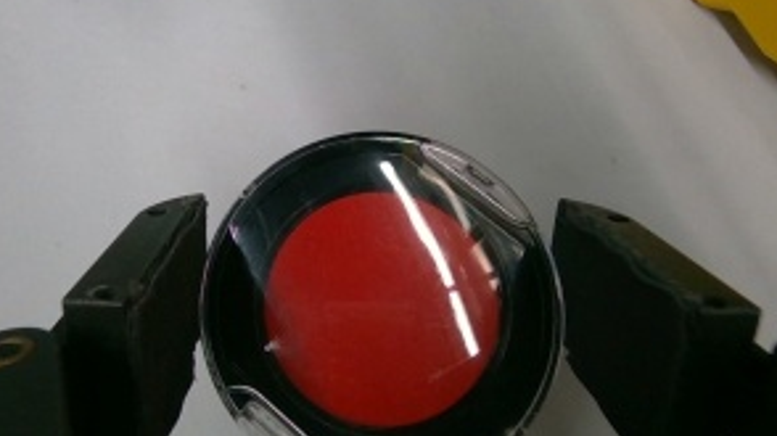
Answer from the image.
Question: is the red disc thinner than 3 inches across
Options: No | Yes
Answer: Yes

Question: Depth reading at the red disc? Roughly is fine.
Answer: 3 inches

